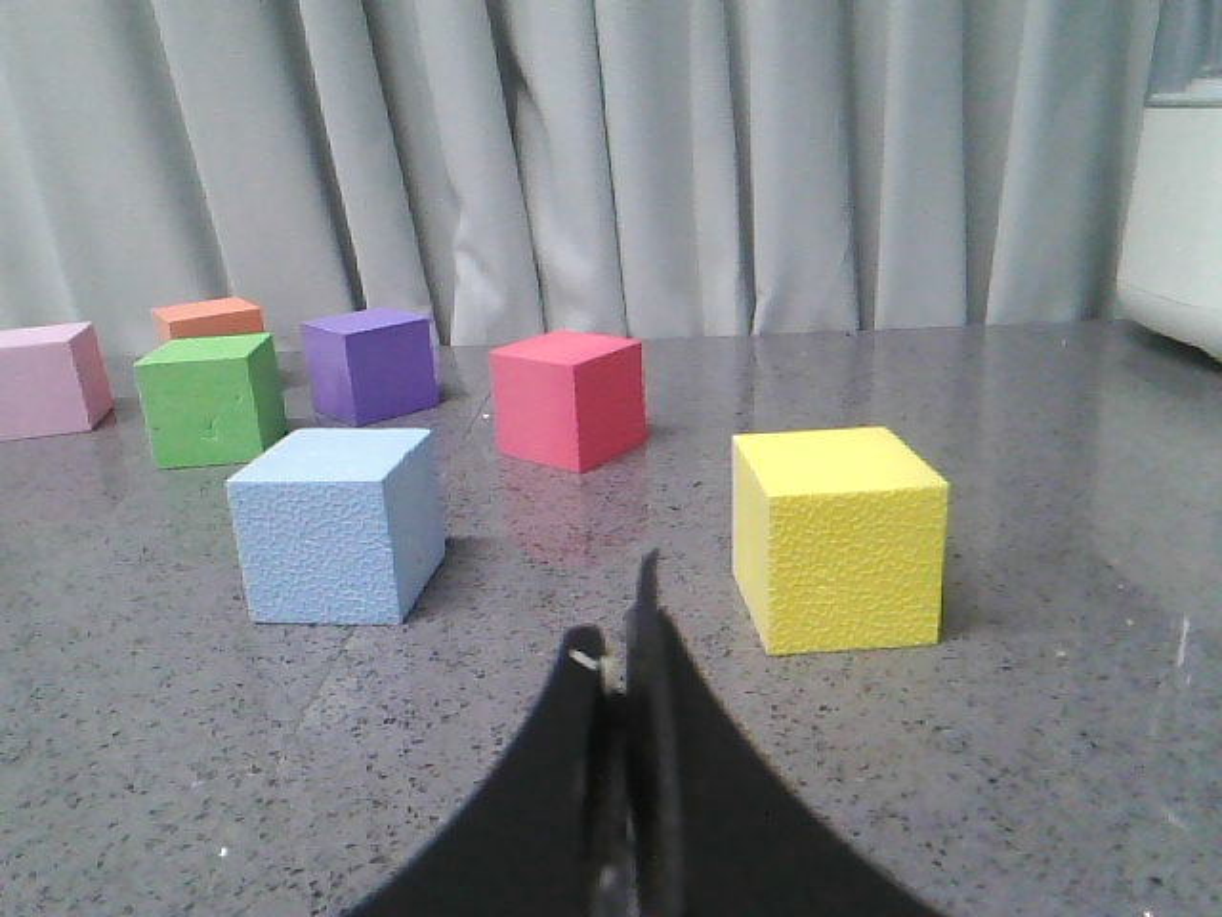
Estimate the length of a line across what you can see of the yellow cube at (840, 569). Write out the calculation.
Physical span ≈ 8.2 cm
Edges: (840, 428), (840, 650)
Span in the image = 650 − 428 = 222 px
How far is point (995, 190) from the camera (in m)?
0.746
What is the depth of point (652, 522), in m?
0.433
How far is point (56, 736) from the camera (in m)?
0.300
